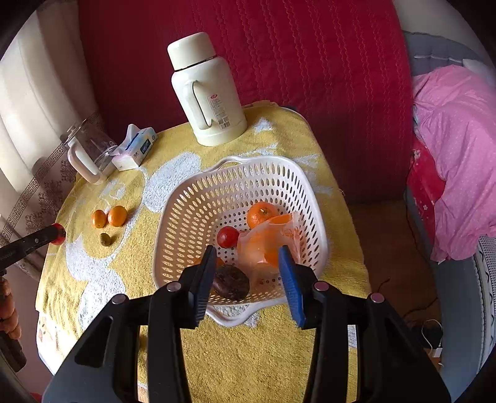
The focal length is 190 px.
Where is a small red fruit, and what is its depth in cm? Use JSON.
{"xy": [227, 236], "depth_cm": 22.6}
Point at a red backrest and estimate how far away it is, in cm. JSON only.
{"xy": [279, 62], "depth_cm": 64.6}
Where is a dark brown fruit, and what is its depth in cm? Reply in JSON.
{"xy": [231, 282], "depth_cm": 16.5}
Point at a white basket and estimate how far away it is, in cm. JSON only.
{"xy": [192, 223], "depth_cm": 24.5}
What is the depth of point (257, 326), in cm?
17.1
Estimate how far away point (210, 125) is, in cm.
34.8
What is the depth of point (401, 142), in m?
0.712
